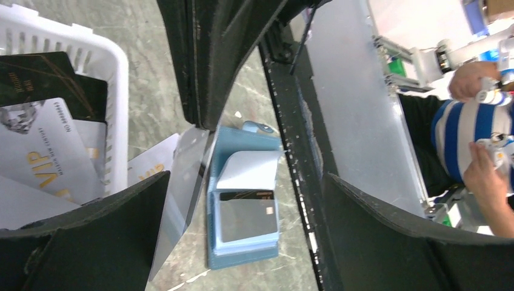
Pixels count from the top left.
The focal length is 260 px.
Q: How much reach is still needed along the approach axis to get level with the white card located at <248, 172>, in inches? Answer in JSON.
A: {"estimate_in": 3.8}
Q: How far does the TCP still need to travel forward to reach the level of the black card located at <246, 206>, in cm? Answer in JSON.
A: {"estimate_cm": 6.2}
